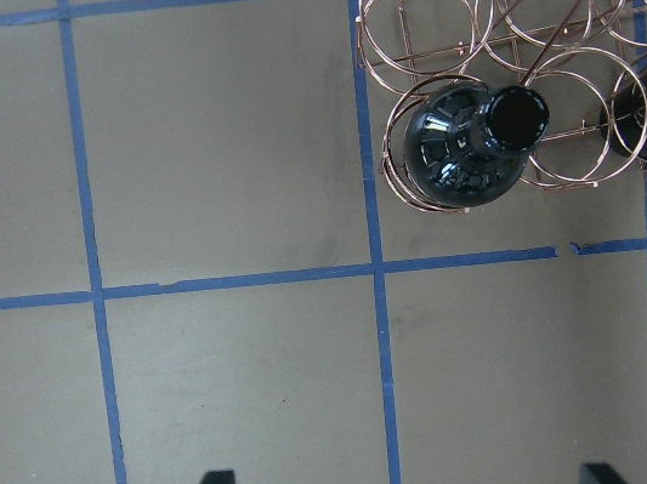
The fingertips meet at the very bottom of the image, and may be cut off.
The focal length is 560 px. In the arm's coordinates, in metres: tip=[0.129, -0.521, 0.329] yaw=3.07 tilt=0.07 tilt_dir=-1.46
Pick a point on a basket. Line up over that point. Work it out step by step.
Basket: at (457, 30)
Spot straight below the gripper: (382, 329)
Offset right in the image ≈ 0.067 m
Offset up in the image ≈ 0.252 m
Image right, in the arm's axes = (cos(yaw), sin(yaw)) = (cos(3.07), sin(3.07)) = (-0.997, 0.072)
Image up, in the arm's axes = (-sin(yaw), cos(yaw)) = (-0.072, -0.997)
Move = offset right · image right + offset up · image up = 0.067 · (-0.997, 0.072) + 0.252 · (-0.072, -0.997) = (-0.085, -0.246) m
Target = tip + move = (0.129, -0.521) + (-0.085, -0.246) = (0.044, -0.767) m
Length of the move = √((-0.085)² + (-0.246)²) = 0.260 m
Lined up to begin with (within 0.02 m)? 0.260 ≥ 0.02, so no
